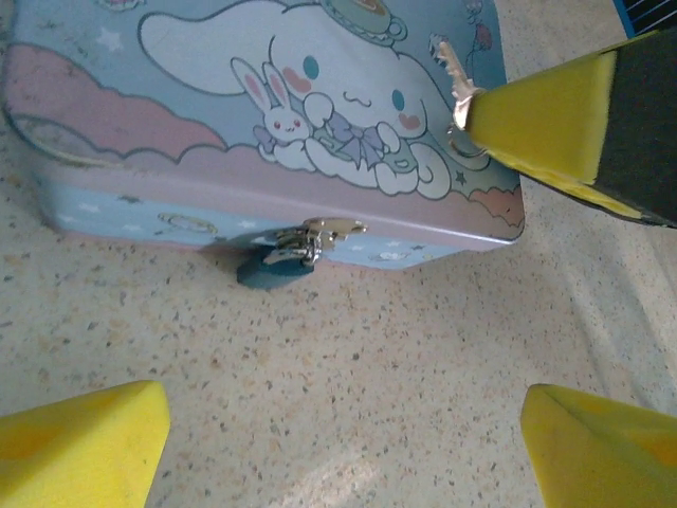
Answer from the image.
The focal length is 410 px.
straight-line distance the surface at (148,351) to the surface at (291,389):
61 mm
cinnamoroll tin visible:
yes
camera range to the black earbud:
not in frame
